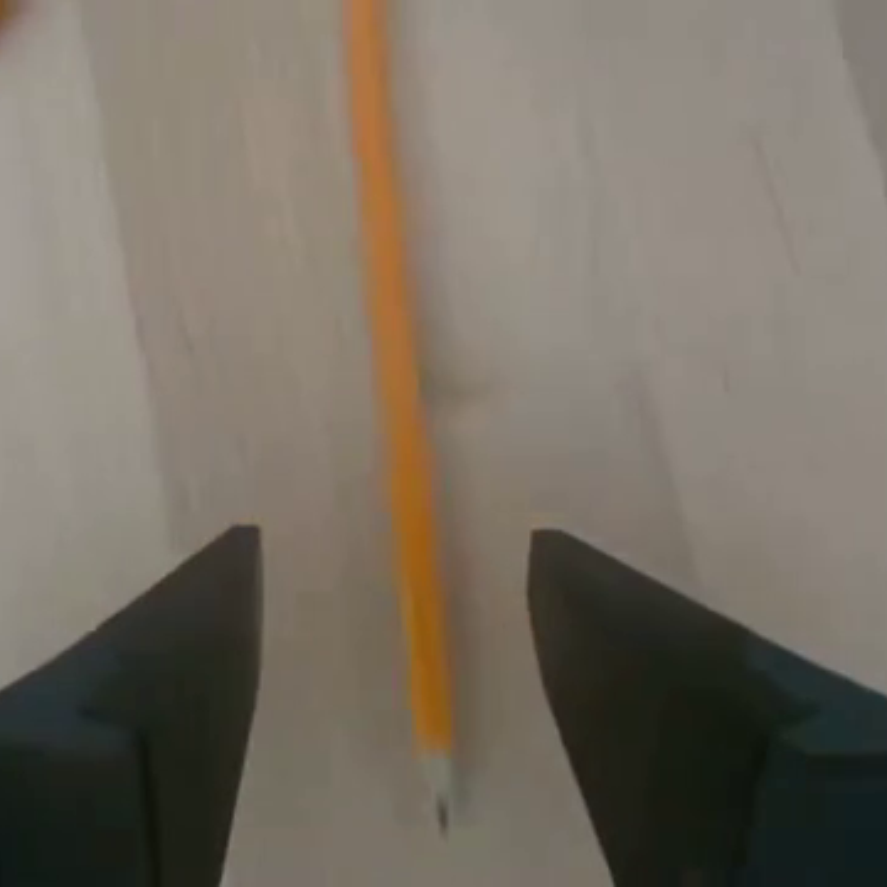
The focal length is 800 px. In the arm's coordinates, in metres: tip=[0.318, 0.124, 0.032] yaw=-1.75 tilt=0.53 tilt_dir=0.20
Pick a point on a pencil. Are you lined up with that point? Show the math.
Pencil: pixel (390, 309)
Going straight down, the gripper lands at: (438, 569)
Offset right in the picture ≈ -0.008 m
Offset up in the picture ≈ 0.050 m
Picture right, in the arm's axes = (cos(yaw), sin(yaw)) = (cos(-1.75), sin(-1.75)) = (-0.178, -0.984)
Picture up, in the arm's axes = (-sin(yaw), cos(yaw)) = (0.984, -0.178)
Move = offset right × picture right + offset up × picture up = -0.008 × (-0.178, -0.984) + 0.050 × (0.984, -0.178) = (0.051, -0.001) m
Goal = tip + move = (0.318, 0.124) + (0.051, -0.001) = (0.369, 0.123) m
Distance to move = √(0.051² + (-0.001)²) = 0.051 m
Lined up (within 0.02 m)? 0.051 ≥ 0.02, so no
